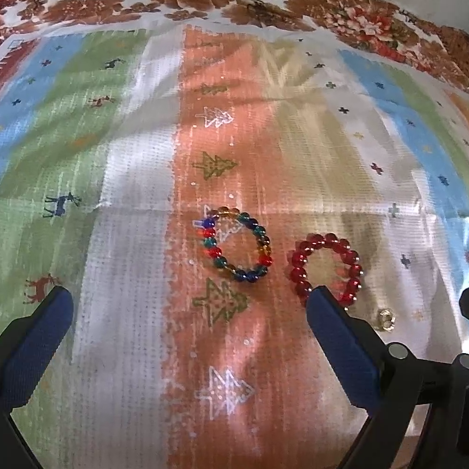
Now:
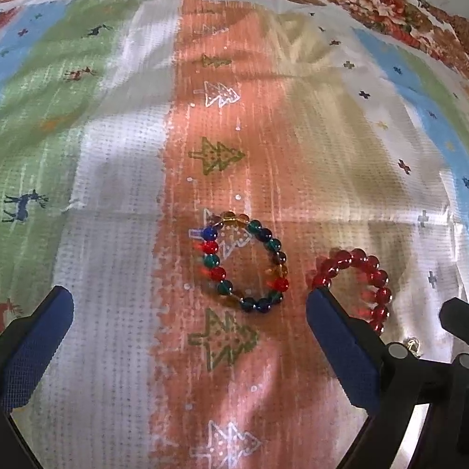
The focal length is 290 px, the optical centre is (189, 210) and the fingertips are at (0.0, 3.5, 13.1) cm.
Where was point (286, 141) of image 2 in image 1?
[271, 152]
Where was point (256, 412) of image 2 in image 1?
[248, 362]
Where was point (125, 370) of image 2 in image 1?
[142, 326]
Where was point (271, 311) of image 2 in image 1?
[258, 281]
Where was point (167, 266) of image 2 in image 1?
[176, 247]
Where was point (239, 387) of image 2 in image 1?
[234, 340]
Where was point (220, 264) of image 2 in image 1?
[217, 245]
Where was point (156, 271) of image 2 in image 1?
[167, 250]
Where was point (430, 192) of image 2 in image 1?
[401, 188]
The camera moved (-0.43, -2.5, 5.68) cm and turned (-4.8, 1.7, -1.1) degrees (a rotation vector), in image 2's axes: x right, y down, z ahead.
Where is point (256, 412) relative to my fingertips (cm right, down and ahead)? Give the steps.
Same point in image 1: (248, 362)
Lens distortion: too large to triangulate
Depth ≈ 13.7 cm
Right of the camera ≈ 3.9 cm
Down from the camera ≈ 11.9 cm
From the fingertips = (right, down, depth) - fingertips = (3.9, 11.9, 13.7) - (0.0, 3.5, 13.1) = (3.9, 8.4, 0.6) cm
Between the fingers? no
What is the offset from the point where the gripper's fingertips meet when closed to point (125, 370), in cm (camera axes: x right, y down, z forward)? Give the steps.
Same point in image 1: (142, 326)
Lens distortion: too large to triangulate
Depth ≈ 14.3 cm
Right of the camera ≈ -3.6 cm
Down from the camera ≈ 9.1 cm
From the fingertips = (right, down, depth) - fingertips = (-3.6, 9.1, 14.3) - (0.0, 3.5, 13.1) = (-3.6, 5.6, 1.2) cm
Between the fingers? no
